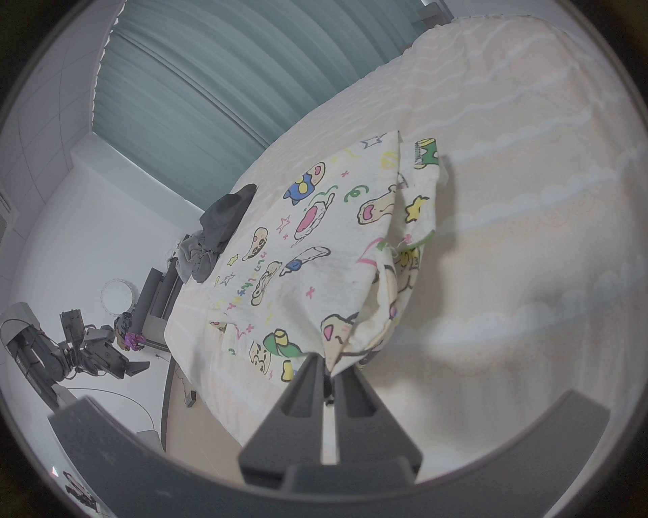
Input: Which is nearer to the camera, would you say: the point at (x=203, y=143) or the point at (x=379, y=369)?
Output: Should be the point at (x=379, y=369).
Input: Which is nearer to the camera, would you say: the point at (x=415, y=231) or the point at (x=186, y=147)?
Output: Should be the point at (x=415, y=231).
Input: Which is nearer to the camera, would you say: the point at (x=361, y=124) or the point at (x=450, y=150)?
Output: Should be the point at (x=450, y=150).
